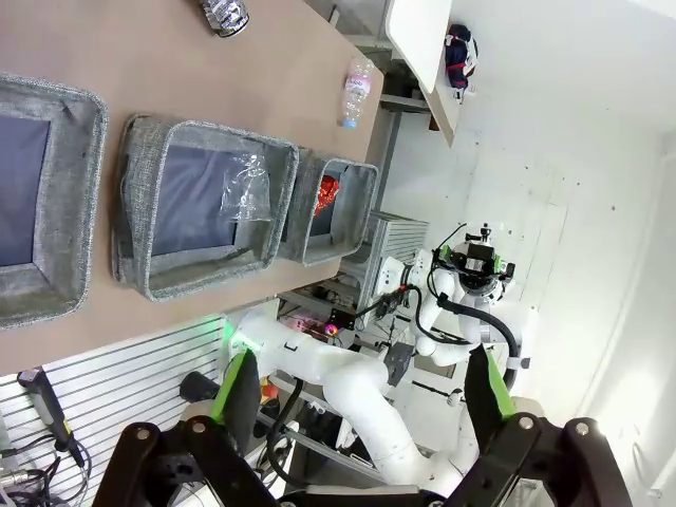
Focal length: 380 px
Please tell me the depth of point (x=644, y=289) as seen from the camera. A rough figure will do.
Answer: 256cm.
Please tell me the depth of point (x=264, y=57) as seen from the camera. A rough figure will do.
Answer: 57cm.
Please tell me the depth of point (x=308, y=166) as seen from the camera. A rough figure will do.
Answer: 70cm.
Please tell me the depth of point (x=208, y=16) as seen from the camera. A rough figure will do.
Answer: 41cm.
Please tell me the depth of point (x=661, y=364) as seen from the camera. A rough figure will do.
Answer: 198cm.
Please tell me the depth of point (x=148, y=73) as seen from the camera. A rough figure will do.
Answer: 39cm.
